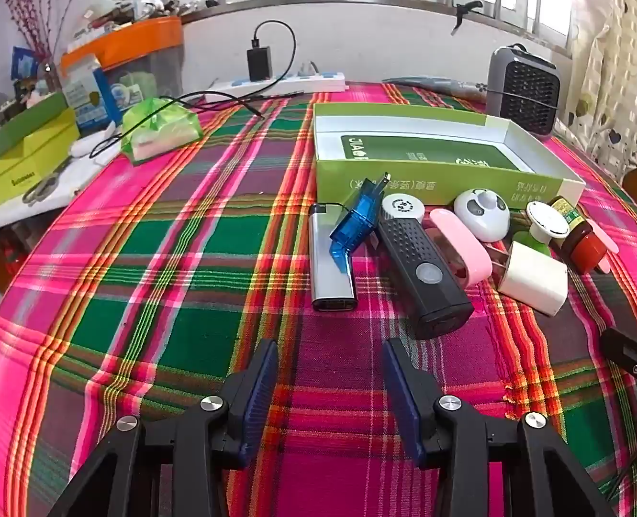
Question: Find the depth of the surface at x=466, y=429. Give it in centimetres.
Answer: The distance from the camera to the surface at x=466, y=429 is 6.0 cm.

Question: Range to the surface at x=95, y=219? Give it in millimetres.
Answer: The surface at x=95, y=219 is at a depth of 216 mm.

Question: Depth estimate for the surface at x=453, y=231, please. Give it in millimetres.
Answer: The depth of the surface at x=453, y=231 is 147 mm.

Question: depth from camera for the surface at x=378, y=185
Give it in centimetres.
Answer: The surface at x=378, y=185 sits 16.8 cm from the camera.

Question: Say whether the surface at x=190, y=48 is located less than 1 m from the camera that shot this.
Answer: yes

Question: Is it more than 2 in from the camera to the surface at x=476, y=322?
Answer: yes

